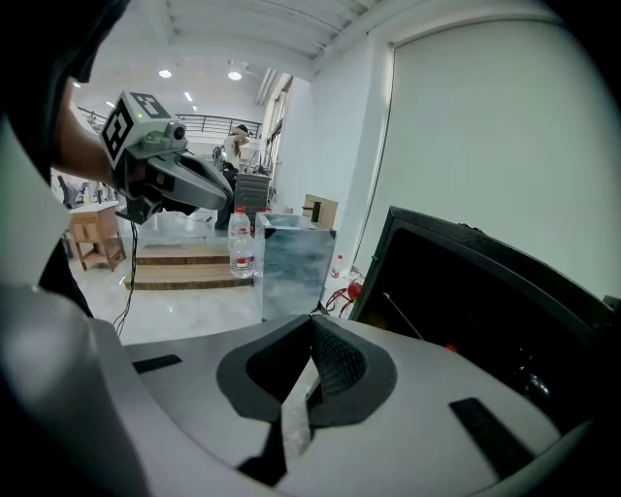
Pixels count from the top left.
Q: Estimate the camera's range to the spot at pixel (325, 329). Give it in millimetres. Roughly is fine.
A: 91 mm
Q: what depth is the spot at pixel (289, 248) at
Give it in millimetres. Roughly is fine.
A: 952 mm
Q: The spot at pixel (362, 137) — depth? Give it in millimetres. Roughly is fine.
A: 852 mm
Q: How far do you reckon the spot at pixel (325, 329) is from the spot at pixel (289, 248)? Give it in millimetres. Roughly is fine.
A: 874 mm
